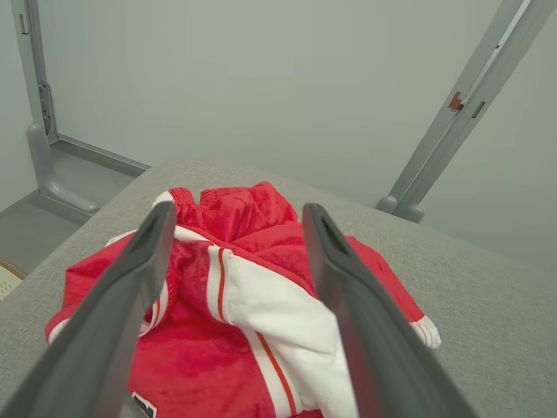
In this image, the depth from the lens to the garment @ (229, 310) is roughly 21 cm.
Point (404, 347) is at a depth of 7 cm.
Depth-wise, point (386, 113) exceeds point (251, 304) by 49 cm.
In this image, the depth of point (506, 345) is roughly 35 cm.
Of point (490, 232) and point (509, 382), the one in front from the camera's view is point (509, 382).
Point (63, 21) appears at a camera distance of 69 cm.
